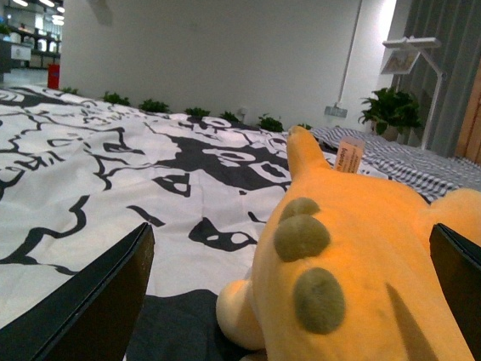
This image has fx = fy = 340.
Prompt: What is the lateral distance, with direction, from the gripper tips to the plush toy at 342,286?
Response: Should be 18 millimeters to the right.

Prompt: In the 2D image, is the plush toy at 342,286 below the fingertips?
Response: Yes.

